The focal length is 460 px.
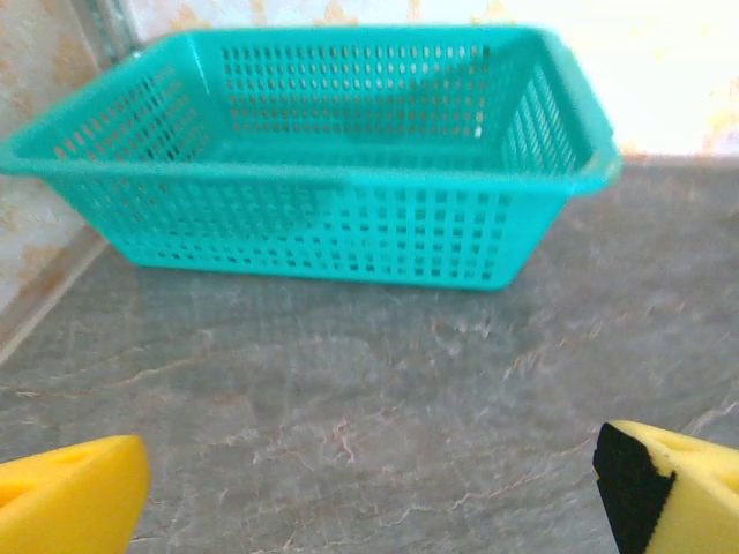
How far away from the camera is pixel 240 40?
16.47 inches

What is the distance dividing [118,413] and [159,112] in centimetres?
26.3

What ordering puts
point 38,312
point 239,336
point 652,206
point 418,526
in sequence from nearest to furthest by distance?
point 418,526, point 239,336, point 38,312, point 652,206

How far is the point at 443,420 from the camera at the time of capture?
0.238 m

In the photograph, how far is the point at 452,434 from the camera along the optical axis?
23.1 cm

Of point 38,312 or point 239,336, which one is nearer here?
point 239,336

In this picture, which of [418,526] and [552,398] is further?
[552,398]

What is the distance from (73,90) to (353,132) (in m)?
0.259

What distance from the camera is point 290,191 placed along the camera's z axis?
0.786 ft

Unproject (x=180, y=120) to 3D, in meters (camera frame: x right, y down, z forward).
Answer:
(-0.170, -0.146, 0.419)

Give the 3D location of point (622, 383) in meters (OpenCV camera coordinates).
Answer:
(0.142, 0.058, 0.248)

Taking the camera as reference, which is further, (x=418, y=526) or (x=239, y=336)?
(x=239, y=336)

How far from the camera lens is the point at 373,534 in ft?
0.653

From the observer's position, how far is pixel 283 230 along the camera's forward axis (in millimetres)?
275

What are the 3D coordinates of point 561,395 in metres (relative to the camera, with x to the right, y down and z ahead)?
(0.107, 0.063, 0.244)

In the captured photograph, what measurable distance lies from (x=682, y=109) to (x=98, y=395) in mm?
523

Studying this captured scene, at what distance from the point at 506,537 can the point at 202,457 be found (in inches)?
5.88

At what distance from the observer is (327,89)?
16.98 inches

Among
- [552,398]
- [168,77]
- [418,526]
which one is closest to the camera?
[418,526]

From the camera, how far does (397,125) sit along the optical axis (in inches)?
17.38

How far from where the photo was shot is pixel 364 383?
257 millimetres

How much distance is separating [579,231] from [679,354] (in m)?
0.119

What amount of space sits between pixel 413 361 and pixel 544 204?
0.369ft
